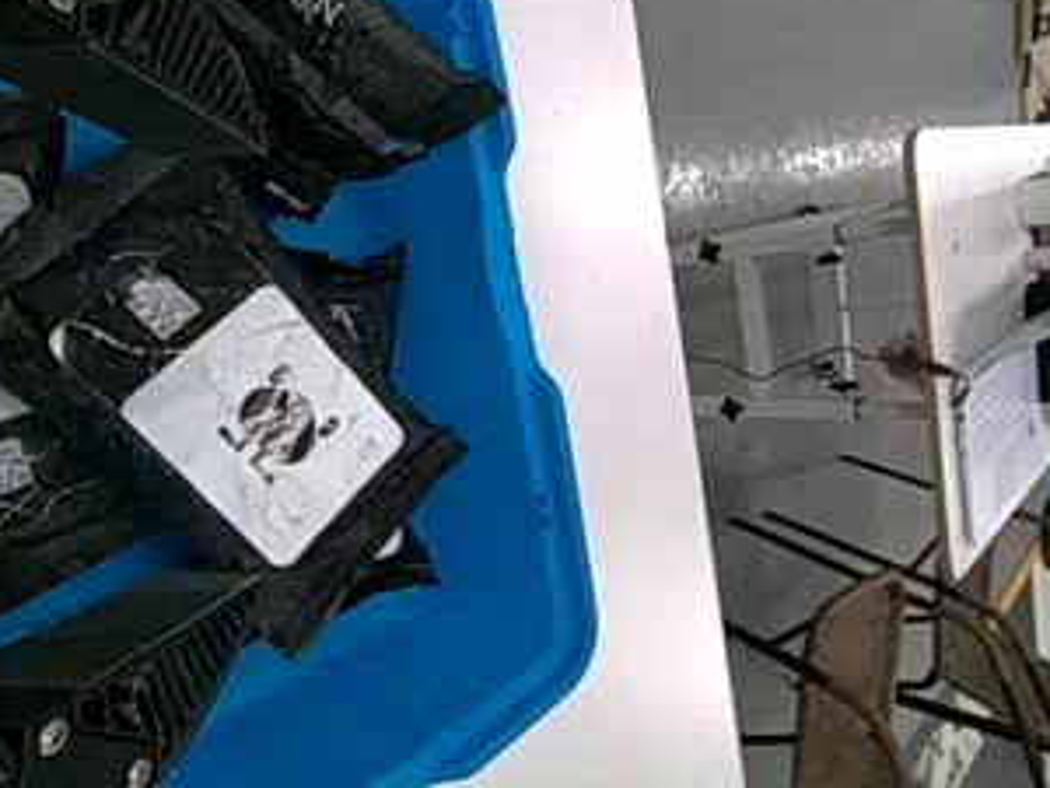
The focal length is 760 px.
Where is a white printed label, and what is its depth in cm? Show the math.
Location: (257, 411)
Endpoints: (193, 345), (348, 501)
Size in the image = √((348 − 193)² + (501 − 345)²) = 220 px
Real size ≈ 6.4 cm
Distance from the camera = focal length × real size ÷ size in the image = 760 × 6.4 ÷ 220 = 22.1 cm
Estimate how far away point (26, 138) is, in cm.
21.0
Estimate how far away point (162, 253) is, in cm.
19.8
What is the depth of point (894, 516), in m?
2.697
